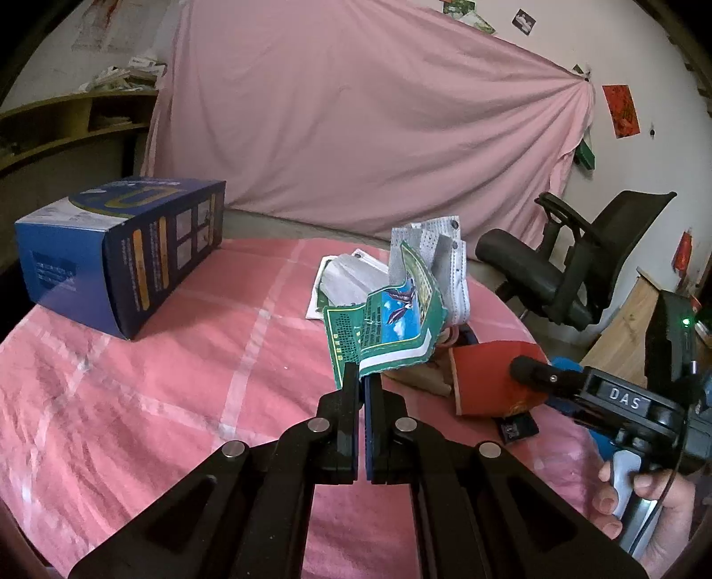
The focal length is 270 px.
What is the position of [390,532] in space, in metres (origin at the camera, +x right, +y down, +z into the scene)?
(0.016, 0.112, 0.095)

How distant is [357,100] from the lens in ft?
2.73

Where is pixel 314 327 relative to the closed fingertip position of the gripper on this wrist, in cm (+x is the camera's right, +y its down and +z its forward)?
(-3.2, -1.4, 7.2)

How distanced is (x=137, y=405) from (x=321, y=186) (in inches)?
41.22

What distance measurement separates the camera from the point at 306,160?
954mm

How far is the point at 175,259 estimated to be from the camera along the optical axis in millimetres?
177

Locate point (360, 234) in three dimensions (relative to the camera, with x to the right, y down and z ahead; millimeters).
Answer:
(13, -284, 1161)

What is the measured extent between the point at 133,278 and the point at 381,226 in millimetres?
1052

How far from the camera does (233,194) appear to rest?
1.00m

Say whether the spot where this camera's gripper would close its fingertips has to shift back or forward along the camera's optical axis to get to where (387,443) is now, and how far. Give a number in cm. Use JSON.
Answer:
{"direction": "back", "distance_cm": 5.7}

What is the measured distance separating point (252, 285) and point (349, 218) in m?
0.93

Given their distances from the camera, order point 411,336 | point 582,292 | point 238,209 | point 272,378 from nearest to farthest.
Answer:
point 411,336
point 272,378
point 582,292
point 238,209

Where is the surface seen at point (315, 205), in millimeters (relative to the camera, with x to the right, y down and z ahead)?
(-171, -387, 1061)

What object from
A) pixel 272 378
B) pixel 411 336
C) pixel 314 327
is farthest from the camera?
pixel 314 327

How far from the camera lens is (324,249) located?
332 millimetres

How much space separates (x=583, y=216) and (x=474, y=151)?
760 mm

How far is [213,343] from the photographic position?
0.16 m

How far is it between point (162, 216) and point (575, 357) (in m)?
1.99

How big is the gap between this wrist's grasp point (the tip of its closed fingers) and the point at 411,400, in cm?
6.2

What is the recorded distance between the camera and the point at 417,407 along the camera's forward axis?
0.17 metres

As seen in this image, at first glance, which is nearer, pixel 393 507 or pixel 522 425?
pixel 393 507

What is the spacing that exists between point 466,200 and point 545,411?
103.1cm

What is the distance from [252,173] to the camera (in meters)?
0.96

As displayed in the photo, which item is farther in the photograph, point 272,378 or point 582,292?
point 582,292

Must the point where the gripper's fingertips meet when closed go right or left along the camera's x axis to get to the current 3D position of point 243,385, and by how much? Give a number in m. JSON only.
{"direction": "left", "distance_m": 0.066}

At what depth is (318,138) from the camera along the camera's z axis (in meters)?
0.91
